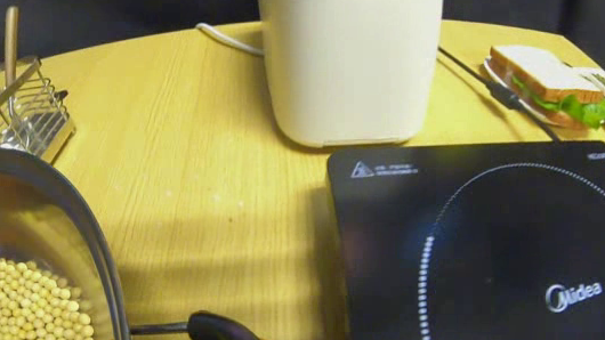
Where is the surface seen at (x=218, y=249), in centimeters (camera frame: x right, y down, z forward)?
(-5.6, 6.2, 24.2)

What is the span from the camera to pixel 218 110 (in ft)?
1.189

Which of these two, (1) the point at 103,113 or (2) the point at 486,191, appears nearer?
(2) the point at 486,191

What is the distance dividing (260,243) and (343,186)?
7.4cm

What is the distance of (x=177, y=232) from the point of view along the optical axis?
252 millimetres

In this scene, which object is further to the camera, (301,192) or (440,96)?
(440,96)

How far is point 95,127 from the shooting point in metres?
0.347

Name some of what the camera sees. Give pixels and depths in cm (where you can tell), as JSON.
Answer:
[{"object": "white toaster", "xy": [346, 40], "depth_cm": 23.2}, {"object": "black induction cooktop", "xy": [523, 291]}]

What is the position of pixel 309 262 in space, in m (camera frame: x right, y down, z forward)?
(0.007, 0.068, 0.236)

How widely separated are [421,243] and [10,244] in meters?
0.231

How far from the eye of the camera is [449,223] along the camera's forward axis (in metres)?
0.199

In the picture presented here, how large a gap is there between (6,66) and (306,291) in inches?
14.07

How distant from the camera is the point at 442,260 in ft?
0.596

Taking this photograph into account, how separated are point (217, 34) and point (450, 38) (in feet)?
1.106

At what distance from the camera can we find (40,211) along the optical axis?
0.142m

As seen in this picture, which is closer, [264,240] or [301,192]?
[264,240]

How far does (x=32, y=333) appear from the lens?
13.4 centimetres

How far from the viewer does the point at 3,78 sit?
0.282 meters
